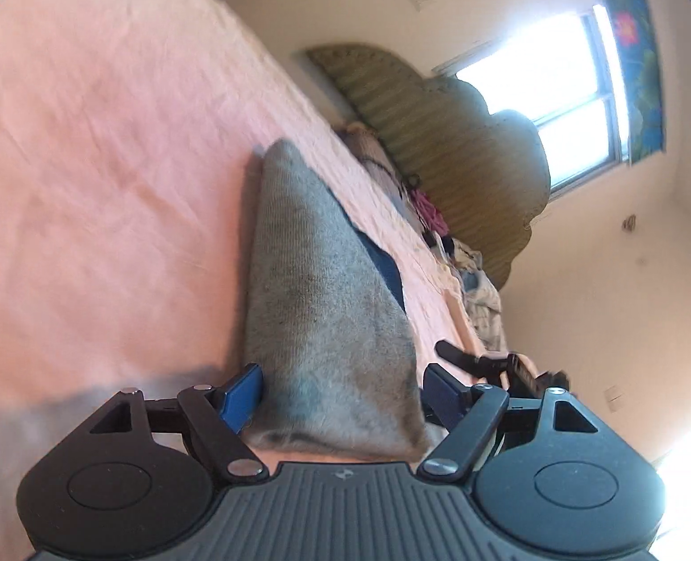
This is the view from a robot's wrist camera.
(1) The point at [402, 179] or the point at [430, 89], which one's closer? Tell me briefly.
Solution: The point at [430, 89] sits closer.
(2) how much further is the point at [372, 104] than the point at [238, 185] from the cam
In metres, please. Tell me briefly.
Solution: Roughly 1.0m farther from the camera.
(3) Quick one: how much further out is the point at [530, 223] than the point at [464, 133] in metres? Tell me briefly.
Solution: Close to 0.5m.
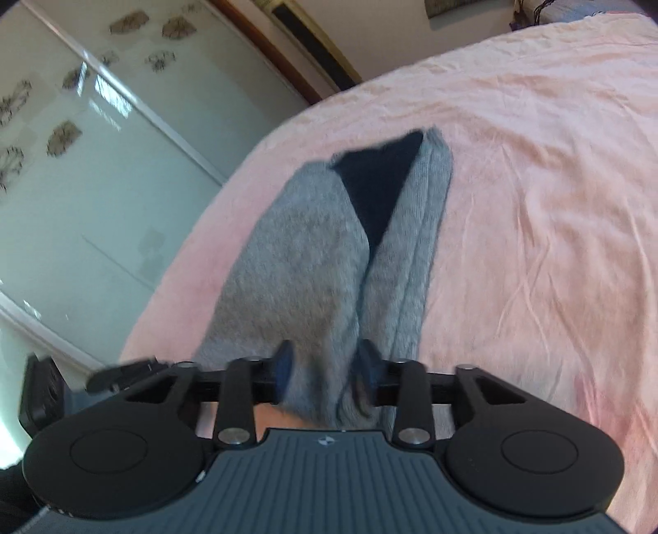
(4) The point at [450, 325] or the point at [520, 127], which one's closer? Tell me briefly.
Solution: The point at [450, 325] sits closer.
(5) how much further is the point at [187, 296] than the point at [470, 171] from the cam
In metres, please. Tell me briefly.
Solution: Roughly 0.2m farther from the camera.
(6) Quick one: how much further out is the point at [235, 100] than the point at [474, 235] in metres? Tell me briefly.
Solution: Close to 0.9m.
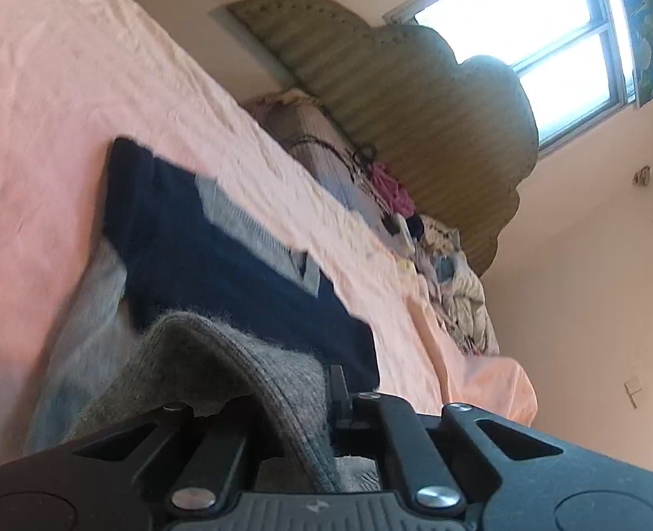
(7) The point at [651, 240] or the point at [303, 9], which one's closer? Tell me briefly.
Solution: The point at [303, 9] sits closer.
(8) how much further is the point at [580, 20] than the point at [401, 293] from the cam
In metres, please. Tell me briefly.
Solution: Roughly 0.5m farther from the camera.
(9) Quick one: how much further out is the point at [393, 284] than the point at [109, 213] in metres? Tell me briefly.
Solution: Close to 0.6m.
